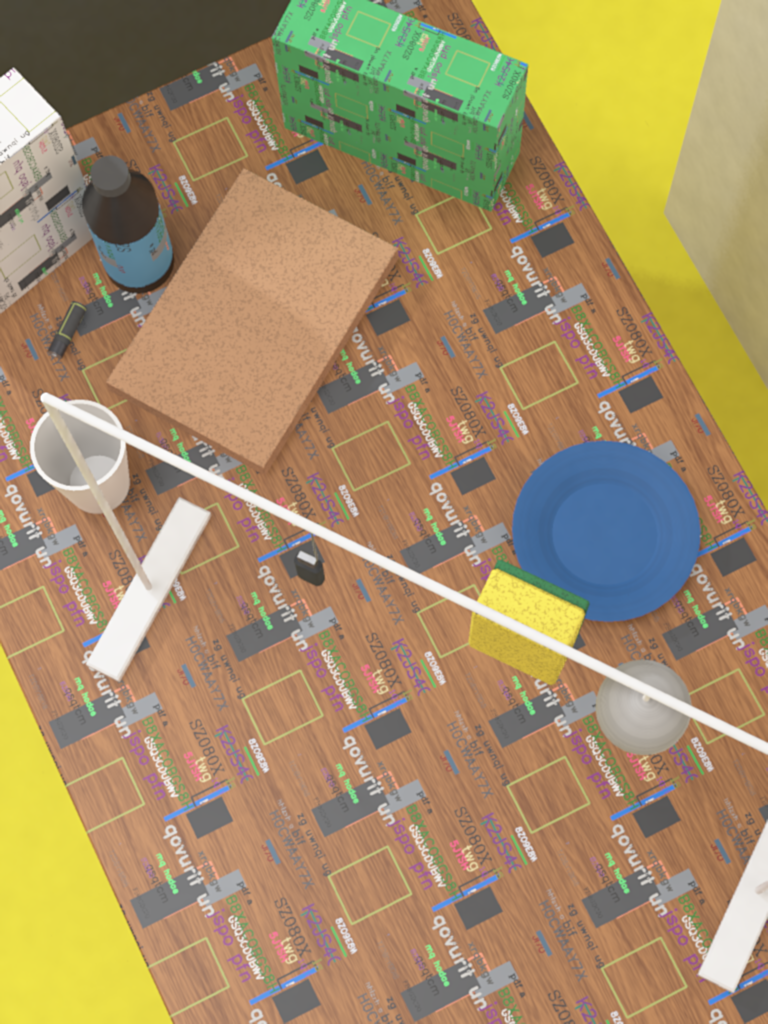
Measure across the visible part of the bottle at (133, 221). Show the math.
Physical size ≈ 5.9 cm
Opposite edges: (92, 235), (161, 212)
Size in pixels = √((161 − 92)² + (235 − 212)²) = 73 px
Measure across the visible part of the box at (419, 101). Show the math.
Physical size ≈ 23.7 cm
Opposite edges: (272, 41), (520, 142)
Size in pixels = √((520 − 272)² + (142 − 41)²) = 268 px
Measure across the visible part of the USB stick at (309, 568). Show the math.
Physical size ≈ 2.2 cm
Opposite edges: (294, 561), (324, 576)
Size in pixels = √((324 − 294)² + (576 − 561)²) = 34 px
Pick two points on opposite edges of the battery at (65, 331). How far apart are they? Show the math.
Physical size ≈ 5.2 cm
Opposite edges: (53, 356), (80, 303)
Size in pixels = √((80 − 53)² + (356 − 303)²) = 59 px
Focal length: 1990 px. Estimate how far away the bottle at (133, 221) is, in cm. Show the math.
Depth = focal length × physical size ÷ size in pixels = 1990 × 5.9 ÷ 73 = 160.8 cm
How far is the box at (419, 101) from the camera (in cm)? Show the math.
Depth = focal length × physical size ÷ size in pixels = 1990 × 23.7 ÷ 268 = 176.0 cm
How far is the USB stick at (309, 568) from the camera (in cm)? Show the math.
Depth = focal length × physical size ÷ size in pixels = 1990 × 2.2 ÷ 34 = 128.8 cm
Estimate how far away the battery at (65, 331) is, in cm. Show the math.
Depth = focal length × physical size ÷ size in pixels = 1990 × 5.2 ÷ 59 = 175.4 cm
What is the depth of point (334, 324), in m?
1.700
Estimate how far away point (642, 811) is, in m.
1.603
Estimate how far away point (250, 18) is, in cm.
208.1
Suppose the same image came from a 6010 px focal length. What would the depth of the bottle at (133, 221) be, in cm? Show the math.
Depth = focal length × physical size ÷ size in pixels = 6010 × 5.9 ÷ 73 = 485.7 cm
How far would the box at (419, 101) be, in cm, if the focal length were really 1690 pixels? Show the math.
Depth = focal length × physical size ÷ size in pixels = 1690 × 23.7 ÷ 268 = 149.5 cm
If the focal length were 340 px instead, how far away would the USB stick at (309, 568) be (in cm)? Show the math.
Depth = focal length × physical size ÷ size in pixels = 340 × 2.2 ÷ 34 = 22.0 cm
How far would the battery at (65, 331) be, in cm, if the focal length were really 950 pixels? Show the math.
Depth = focal length × physical size ÷ size in pixels = 950 × 5.2 ÷ 59 = 83.7 cm
